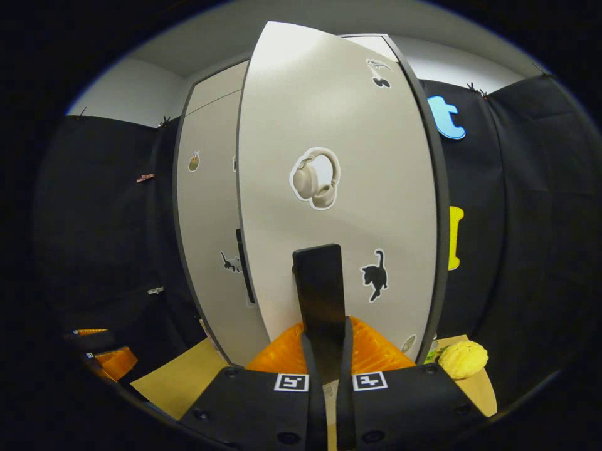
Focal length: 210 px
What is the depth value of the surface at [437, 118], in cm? 31.2 cm
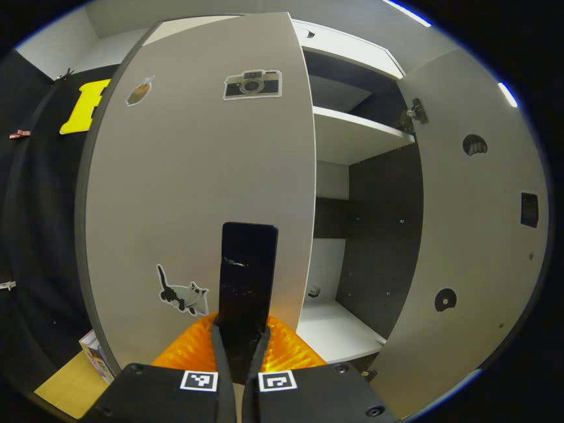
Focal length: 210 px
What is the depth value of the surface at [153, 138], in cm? 14.3 cm
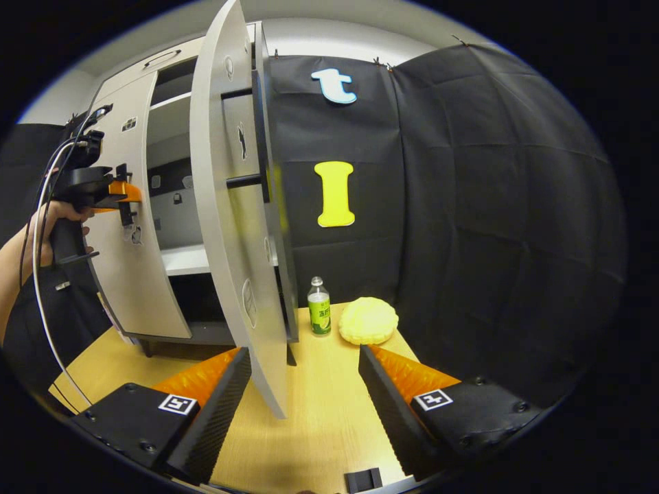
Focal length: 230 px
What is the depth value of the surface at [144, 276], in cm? 18.0 cm
